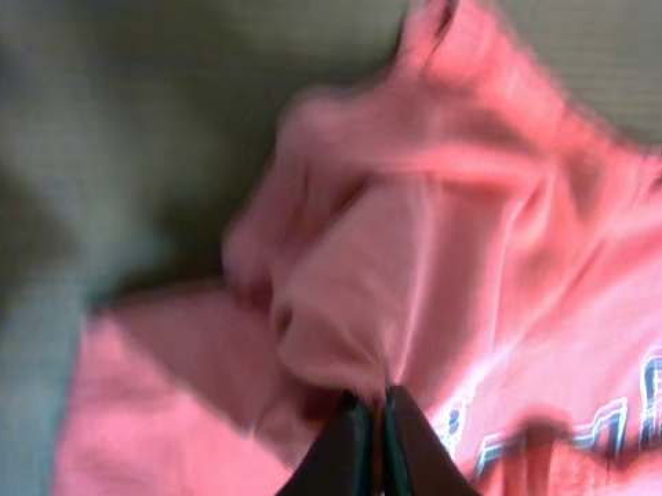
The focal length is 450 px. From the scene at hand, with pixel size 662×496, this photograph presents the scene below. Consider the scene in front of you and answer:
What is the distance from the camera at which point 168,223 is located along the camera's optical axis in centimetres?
17.7

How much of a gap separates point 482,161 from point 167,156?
13.1 cm

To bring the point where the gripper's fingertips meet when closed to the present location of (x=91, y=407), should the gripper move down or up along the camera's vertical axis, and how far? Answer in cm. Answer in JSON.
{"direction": "down", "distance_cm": 2.7}

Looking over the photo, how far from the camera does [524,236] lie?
0.21m

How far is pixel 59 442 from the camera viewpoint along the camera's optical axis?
0.18 meters

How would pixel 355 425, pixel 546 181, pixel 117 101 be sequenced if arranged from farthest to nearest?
1. pixel 546 181
2. pixel 117 101
3. pixel 355 425

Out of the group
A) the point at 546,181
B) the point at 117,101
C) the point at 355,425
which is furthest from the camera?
the point at 546,181

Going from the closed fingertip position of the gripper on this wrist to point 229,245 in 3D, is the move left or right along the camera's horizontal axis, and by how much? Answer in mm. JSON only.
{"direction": "left", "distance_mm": 47}

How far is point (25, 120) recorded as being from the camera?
0.16 m

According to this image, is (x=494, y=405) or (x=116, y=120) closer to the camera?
(x=116, y=120)

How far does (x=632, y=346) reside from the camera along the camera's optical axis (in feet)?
0.81

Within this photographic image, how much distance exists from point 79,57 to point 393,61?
0.384 feet

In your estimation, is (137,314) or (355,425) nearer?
(355,425)

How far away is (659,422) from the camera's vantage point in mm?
261

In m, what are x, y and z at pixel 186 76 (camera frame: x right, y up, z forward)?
(-0.053, 0.063, 0.171)

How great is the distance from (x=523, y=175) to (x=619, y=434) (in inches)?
6.94

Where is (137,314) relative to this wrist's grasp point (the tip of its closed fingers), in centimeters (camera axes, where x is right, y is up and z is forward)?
(-8.2, 0.9, 8.3)

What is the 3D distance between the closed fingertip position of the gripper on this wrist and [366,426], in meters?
0.01

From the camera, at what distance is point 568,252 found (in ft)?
0.74

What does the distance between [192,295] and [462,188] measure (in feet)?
0.40

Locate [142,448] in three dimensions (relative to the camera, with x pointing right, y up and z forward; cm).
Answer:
(-7.4, -8.0, 18.5)

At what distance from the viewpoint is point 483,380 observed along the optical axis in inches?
8.71

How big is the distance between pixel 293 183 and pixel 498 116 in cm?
10.5

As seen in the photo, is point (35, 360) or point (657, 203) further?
point (657, 203)

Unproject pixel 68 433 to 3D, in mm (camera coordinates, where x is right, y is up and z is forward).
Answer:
(-99, -70, 179)

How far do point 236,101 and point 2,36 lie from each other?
7.4 cm

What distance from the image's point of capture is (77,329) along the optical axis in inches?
6.88
